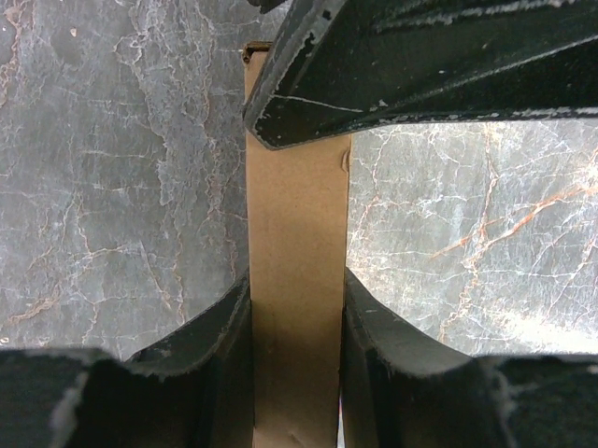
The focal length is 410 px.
The Euclidean distance from the gripper fingertips to the narrow cardboard strip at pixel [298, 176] is 6.1 cm.
